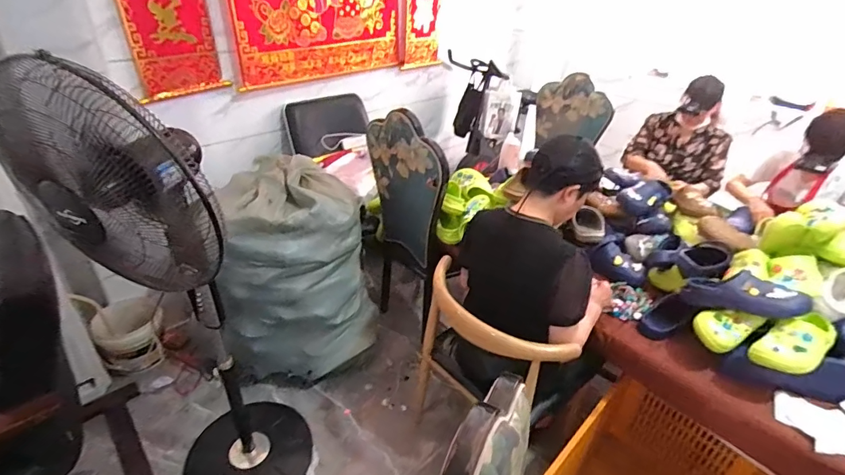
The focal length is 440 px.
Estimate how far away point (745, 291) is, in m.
1.208
